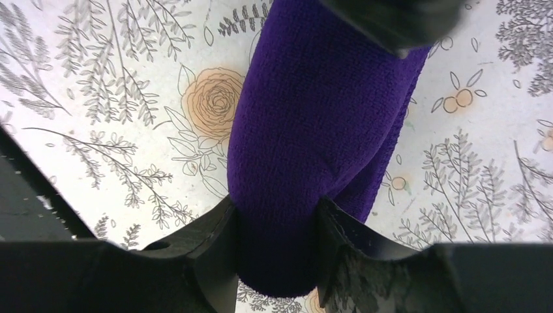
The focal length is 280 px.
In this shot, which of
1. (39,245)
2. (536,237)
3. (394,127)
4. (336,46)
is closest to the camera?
(39,245)

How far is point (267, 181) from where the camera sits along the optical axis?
0.105 m

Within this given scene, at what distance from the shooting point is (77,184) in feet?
0.553

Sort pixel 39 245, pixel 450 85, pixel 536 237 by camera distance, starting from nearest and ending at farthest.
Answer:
pixel 39 245 < pixel 450 85 < pixel 536 237

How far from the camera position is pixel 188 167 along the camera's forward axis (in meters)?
0.165

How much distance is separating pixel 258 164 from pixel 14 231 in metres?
0.180

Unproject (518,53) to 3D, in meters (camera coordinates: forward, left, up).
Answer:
(0.149, -0.127, 0.056)

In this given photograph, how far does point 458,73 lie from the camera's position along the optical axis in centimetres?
15.1

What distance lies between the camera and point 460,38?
14.7cm

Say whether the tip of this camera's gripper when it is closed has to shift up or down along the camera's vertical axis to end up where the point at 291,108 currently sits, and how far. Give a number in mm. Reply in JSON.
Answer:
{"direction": "up", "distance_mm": 35}

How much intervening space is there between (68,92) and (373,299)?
18.1cm

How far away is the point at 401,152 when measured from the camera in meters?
0.162

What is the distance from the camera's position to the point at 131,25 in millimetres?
147

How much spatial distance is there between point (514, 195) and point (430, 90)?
0.084 m

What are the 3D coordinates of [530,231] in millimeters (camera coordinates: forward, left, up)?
(173, -156, -44)

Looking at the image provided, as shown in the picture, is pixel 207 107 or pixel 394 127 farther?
pixel 207 107

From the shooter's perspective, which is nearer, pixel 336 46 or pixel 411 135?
pixel 336 46

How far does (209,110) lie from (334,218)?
95 millimetres

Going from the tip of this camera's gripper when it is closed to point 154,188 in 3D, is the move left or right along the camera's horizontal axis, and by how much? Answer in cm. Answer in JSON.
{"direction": "left", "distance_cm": 7.3}

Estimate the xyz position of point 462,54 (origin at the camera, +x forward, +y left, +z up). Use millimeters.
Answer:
(149, -98, 56)

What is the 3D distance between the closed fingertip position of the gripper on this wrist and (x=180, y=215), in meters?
0.066

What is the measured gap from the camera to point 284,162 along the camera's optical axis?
0.103m

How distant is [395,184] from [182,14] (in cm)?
15.1

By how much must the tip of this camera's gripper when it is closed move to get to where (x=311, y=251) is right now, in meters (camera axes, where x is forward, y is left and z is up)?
(-0.036, -0.014, -0.019)

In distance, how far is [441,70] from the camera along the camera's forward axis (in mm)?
151

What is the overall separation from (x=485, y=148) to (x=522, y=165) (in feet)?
0.084

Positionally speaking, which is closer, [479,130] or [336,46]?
[336,46]
